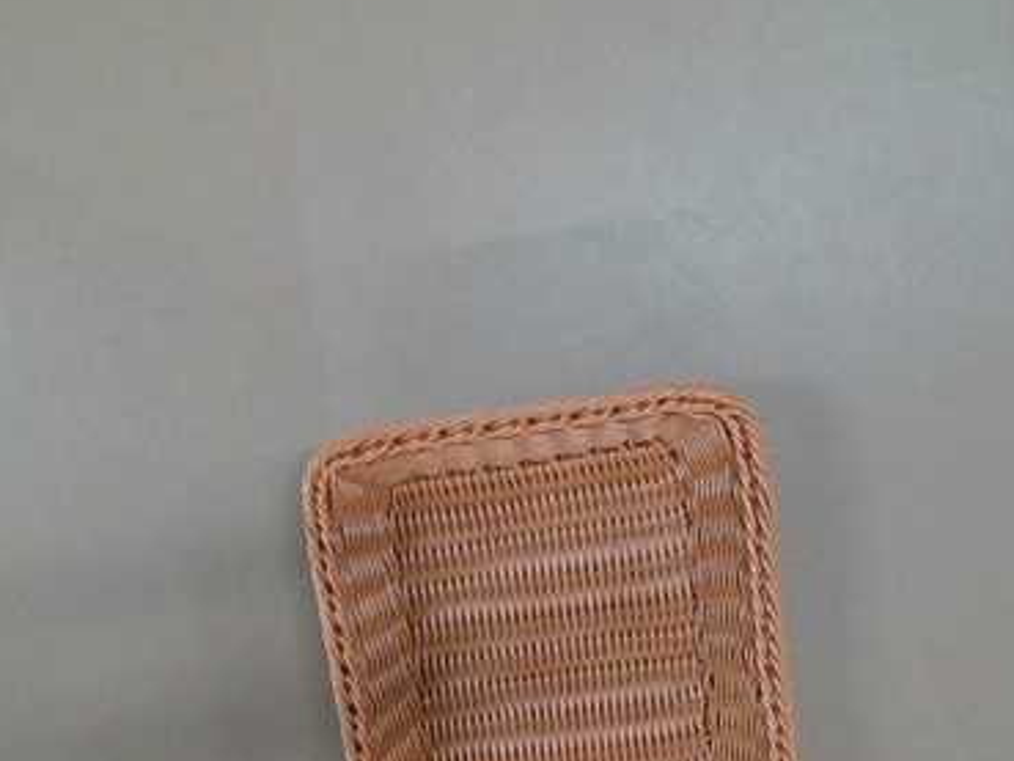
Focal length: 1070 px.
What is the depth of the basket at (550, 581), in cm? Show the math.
Actual size ≈ 24.5 cm
Opposite edges: (344, 736), (785, 673)
Apparent size = √((785 - 344)² + (736 - 673)²) = 445 px
Depth = focal length · actual size / apparent size = 1070 · 24.5 / 445 = 58.9 cm
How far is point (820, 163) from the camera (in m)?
0.581
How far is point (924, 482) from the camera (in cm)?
61.1
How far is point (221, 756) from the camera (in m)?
0.652
